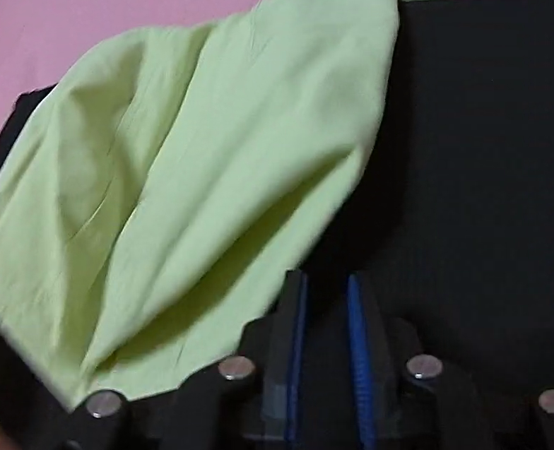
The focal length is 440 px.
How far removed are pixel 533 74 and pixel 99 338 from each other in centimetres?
21.5

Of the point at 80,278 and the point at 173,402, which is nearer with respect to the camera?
the point at 173,402

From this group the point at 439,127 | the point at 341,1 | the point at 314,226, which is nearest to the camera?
the point at 314,226

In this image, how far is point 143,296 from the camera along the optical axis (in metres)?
0.156

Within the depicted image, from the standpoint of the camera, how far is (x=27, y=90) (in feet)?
1.349

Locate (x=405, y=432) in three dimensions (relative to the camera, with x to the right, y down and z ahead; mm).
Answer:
(22, 37, 68)

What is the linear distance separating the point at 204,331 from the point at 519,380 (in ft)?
0.366

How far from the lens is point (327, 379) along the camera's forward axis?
145 mm

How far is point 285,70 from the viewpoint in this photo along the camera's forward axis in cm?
16.6

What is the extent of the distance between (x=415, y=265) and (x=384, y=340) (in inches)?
2.55

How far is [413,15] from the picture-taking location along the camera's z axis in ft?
0.634

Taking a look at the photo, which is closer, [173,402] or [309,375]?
[173,402]

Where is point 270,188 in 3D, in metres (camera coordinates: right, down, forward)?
(-0.002, -0.012, 0.146)

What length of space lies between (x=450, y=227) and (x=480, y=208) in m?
0.014

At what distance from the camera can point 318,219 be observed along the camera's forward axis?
0.144 metres

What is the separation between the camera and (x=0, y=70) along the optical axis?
49.7cm

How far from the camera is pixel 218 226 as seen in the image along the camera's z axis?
150mm

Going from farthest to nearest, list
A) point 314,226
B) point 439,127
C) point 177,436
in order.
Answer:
point 439,127 > point 314,226 > point 177,436

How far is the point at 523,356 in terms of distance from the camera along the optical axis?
12.0 cm

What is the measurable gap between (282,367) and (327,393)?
0.068 meters

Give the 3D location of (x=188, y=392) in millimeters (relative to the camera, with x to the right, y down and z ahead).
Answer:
(-17, 31, 76)

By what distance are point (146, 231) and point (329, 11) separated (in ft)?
0.419

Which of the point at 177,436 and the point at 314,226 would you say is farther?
the point at 314,226
